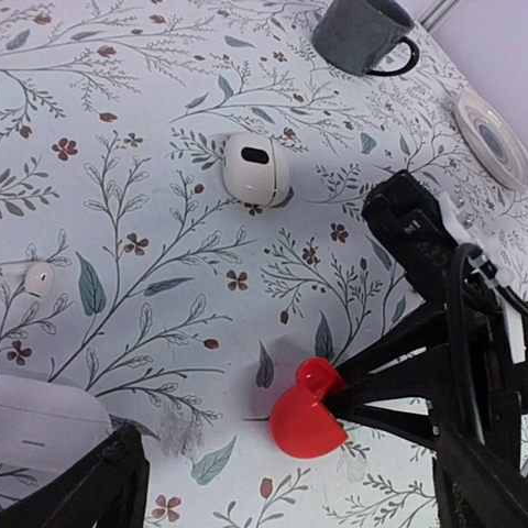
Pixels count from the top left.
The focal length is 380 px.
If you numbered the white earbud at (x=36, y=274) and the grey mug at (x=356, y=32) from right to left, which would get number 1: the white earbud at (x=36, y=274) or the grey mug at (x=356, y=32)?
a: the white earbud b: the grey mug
b
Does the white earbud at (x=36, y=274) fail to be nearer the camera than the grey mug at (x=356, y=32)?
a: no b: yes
a
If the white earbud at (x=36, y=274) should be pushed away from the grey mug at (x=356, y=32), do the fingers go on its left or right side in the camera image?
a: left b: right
b
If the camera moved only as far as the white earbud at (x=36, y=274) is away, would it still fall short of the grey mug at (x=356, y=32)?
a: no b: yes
b
